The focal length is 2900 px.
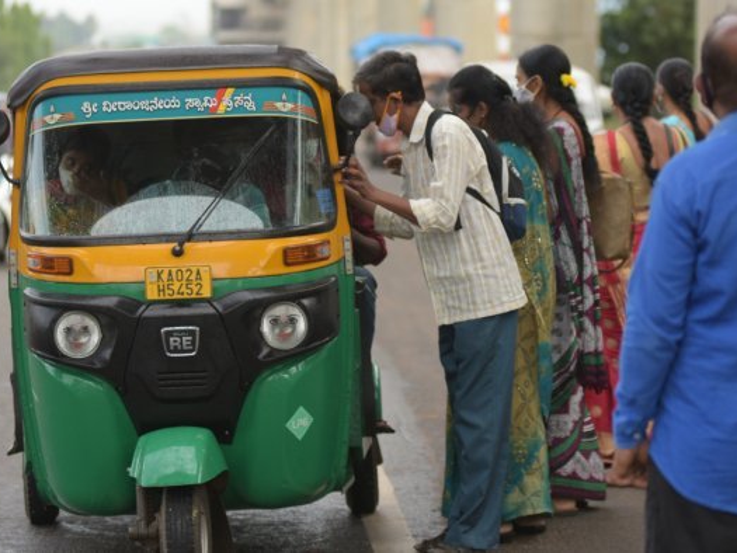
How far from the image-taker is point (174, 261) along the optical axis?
9.06 m

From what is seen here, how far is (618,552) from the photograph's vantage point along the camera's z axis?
33.4ft

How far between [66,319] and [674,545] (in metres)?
3.41

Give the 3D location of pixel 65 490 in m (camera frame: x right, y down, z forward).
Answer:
(-0.97, 0.69, 9.30)

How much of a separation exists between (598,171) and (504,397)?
1.93 m

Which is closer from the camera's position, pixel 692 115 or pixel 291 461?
pixel 291 461

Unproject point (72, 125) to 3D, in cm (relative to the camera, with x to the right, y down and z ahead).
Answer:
(-96, -49, 937)

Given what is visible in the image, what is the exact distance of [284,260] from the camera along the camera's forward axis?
9.16 m

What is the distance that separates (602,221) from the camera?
1166cm

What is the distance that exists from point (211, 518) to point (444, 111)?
66.9 inches

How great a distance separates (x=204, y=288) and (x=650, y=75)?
4.54 m

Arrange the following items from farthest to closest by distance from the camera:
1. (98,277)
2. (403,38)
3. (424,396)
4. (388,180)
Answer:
(403,38) > (388,180) > (424,396) > (98,277)

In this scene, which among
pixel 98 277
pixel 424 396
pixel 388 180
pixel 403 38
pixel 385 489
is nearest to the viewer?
pixel 98 277

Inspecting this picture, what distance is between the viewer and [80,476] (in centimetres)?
920

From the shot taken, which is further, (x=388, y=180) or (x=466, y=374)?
(x=388, y=180)

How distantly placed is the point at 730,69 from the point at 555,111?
18.1ft

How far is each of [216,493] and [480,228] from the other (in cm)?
141

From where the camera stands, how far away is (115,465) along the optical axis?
915 centimetres

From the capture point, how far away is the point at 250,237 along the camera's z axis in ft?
30.0

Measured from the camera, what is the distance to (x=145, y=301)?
9.01 m

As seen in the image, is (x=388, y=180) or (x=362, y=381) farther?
(x=388, y=180)

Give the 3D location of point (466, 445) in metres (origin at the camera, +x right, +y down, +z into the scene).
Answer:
(0.34, 0.59, 10.03)

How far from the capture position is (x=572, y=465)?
11008mm
